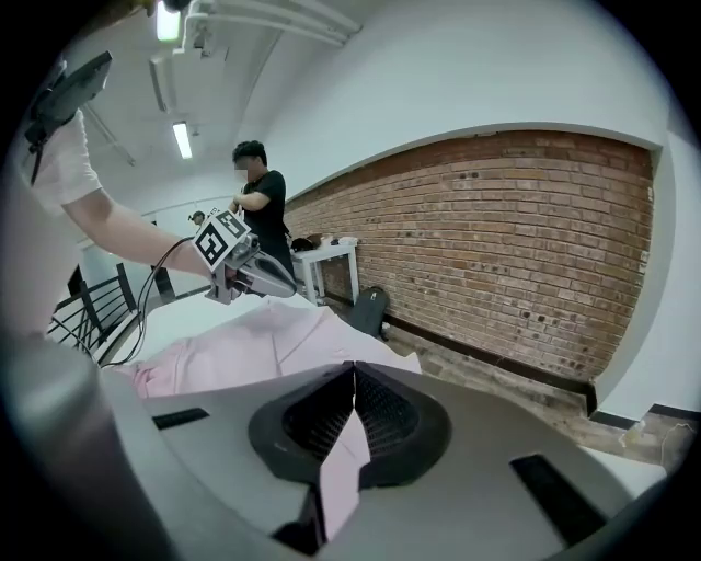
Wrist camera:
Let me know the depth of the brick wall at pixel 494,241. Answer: 0.753 m
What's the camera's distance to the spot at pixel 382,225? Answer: 1.294 m
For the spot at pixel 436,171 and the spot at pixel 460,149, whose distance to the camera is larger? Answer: the spot at pixel 436,171
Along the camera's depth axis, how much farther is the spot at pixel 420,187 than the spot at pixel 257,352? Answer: 0.740 m
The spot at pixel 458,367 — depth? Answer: 0.967 m
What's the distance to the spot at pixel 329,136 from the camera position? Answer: 1.209 m
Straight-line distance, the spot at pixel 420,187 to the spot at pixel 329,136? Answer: 1.000 m
